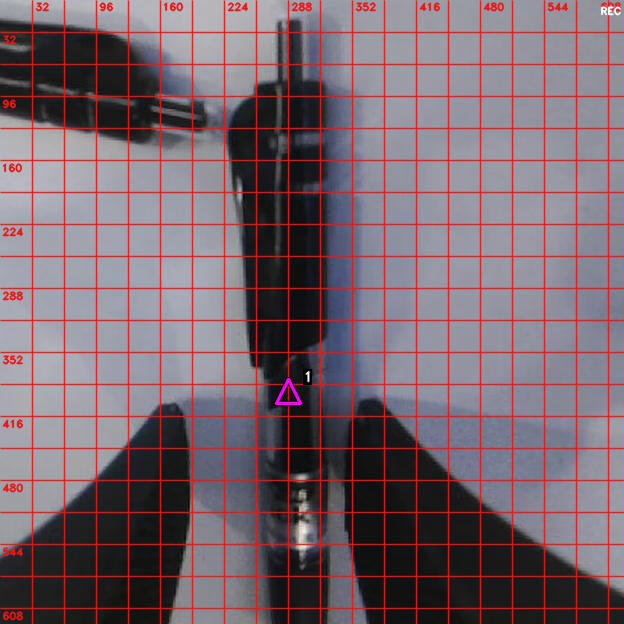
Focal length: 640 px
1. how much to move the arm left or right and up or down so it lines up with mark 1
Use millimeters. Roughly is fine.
right 4, up 10
